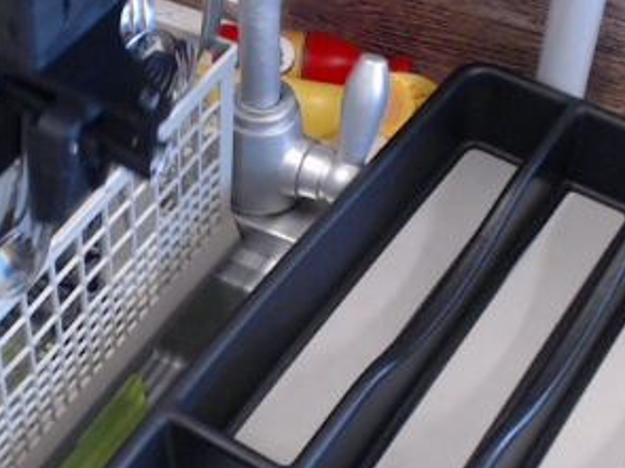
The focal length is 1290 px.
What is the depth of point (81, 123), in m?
0.368
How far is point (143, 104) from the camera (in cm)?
35.2
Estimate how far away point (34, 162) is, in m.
0.380
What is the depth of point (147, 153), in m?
0.365
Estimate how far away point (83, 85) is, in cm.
35.4
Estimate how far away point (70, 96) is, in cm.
36.7
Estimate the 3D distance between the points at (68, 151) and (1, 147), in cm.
5.4
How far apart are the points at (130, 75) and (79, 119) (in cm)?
2.1
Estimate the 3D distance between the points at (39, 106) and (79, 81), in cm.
2.7
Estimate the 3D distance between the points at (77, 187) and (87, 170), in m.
0.006
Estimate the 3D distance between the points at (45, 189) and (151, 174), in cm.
3.9
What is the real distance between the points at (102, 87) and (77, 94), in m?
0.007
